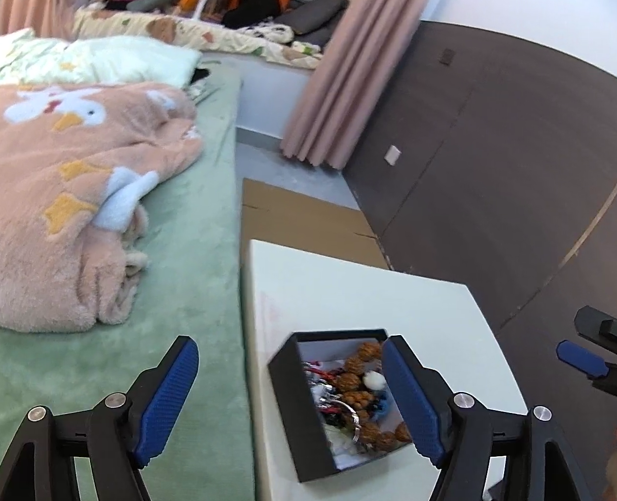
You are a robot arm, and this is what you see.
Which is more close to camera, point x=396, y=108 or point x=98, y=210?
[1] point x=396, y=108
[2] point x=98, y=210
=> 2
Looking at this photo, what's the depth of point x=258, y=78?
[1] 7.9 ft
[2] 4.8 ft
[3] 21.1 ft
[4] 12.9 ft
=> 2
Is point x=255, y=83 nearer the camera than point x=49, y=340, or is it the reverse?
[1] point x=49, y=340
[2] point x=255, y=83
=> 1
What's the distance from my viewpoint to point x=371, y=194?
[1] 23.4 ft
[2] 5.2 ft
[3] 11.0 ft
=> 2
